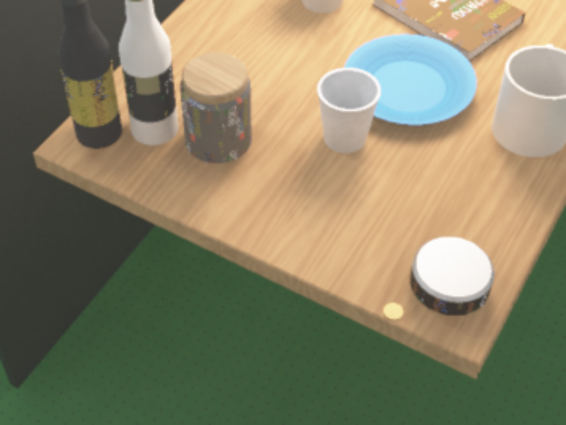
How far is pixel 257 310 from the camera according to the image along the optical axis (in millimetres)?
1992

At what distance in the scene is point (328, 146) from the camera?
3.945 ft

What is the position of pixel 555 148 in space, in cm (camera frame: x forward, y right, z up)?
(119.3, 32.5, 7.7)

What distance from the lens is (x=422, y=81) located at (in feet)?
4.176

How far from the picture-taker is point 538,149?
1186 mm

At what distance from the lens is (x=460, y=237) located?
1.117m

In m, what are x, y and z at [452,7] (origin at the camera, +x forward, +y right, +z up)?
(1.346, 0.232, 0.282)

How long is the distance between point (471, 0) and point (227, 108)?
0.441 metres

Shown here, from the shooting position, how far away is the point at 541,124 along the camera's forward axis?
1.152 meters

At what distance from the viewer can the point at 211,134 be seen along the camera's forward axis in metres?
1.137

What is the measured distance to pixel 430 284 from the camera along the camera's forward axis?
3.388ft

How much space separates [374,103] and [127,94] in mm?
294

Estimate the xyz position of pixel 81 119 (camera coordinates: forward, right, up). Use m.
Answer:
(1.161, -0.244, 0.113)

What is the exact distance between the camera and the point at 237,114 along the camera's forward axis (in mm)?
1125
